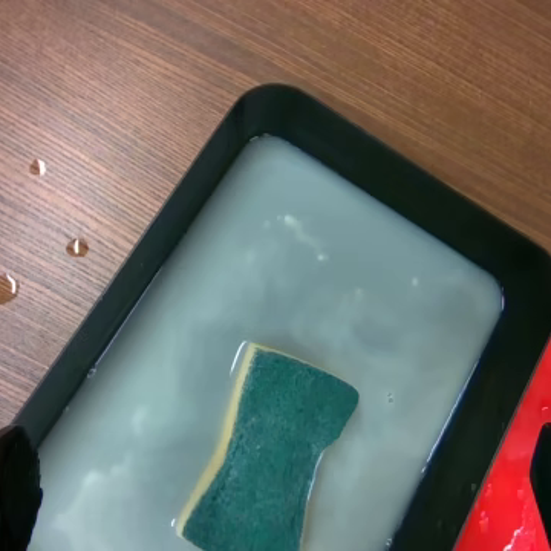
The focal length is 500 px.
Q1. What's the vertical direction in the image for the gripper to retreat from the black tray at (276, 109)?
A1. down

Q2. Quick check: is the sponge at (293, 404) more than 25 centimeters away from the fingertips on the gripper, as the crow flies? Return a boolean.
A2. false

